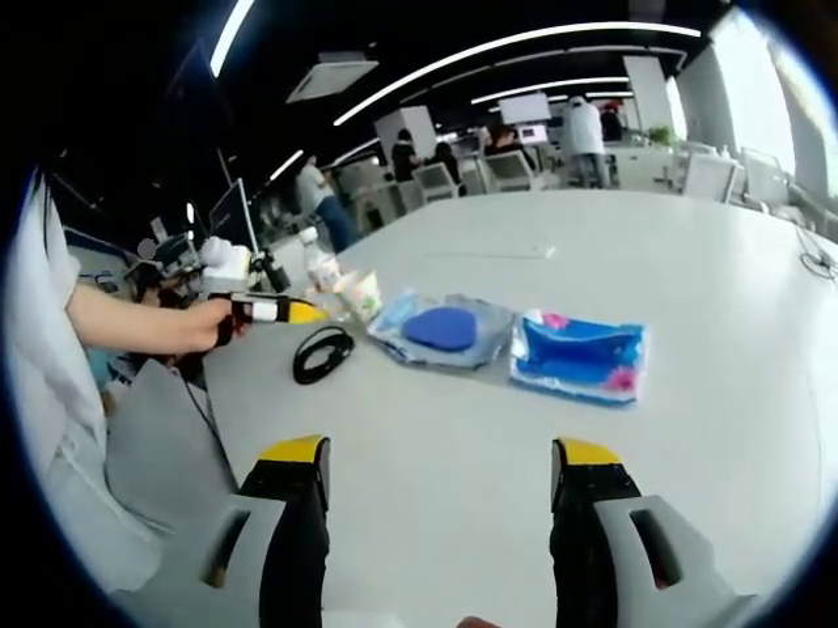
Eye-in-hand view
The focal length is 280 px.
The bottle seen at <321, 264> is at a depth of 431 millimeters.
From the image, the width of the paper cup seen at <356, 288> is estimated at 60 millimeters.
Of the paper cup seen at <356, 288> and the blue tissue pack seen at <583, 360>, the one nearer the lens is the blue tissue pack.
